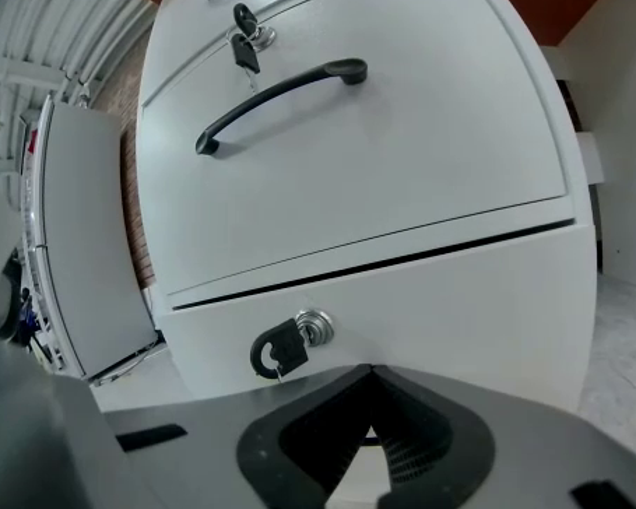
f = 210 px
> For this image, is the camera closer to the surface at <256, 81> or not, when compared with the surface at <435, 139>? (yes/no)
no
> For this image, is the camera closer to the surface at <544, 162> or not, when compared with the surface at <186, 182>? (yes/no)
yes
> is the surface at <341, 320> further away than 300 mm from cam
(yes/no)
no
> Tell me the distance from the viewpoint to the surface at <531, 140>. Use mm. Leave out the unit.
66
> Would the surface at <273, 88> be more than 59 mm from the camera in this shot? (yes/no)
yes
> need distance the surface at <531, 140> to the surface at <273, 88>
Use mm. Leave out the unit.
137
